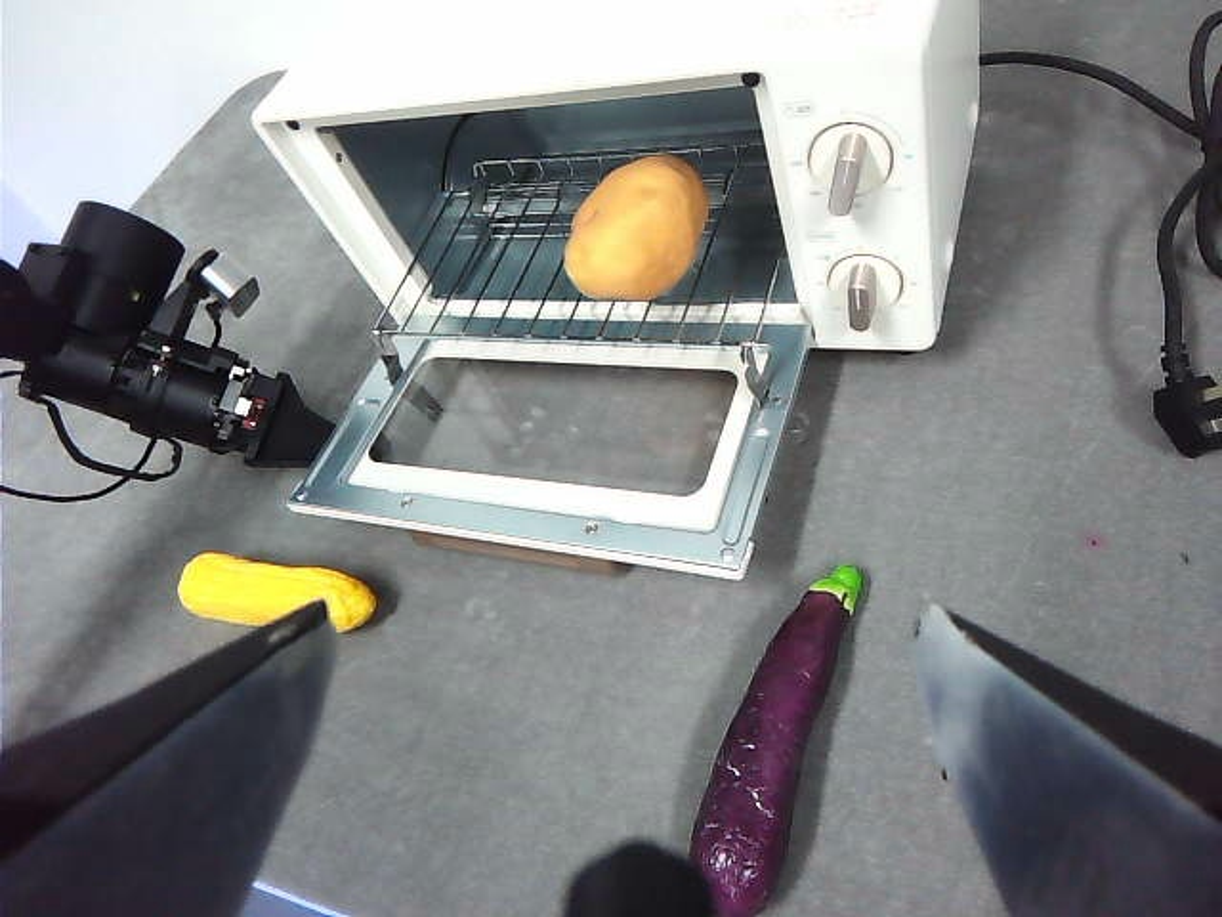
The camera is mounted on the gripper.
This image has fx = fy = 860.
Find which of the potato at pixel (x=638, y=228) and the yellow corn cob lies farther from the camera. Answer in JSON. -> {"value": "yellow corn cob"}
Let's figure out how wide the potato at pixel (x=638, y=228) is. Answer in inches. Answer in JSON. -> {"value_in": 2.7}
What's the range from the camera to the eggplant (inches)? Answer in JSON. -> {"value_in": 13.5}
